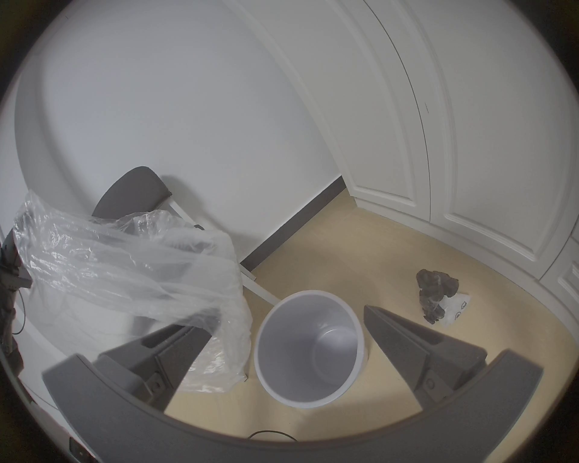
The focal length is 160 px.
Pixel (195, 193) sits 0.644 m from the camera.
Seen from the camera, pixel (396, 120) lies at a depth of 0.277 m.
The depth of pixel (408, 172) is 0.362 m.
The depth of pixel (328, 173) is 0.883 m.
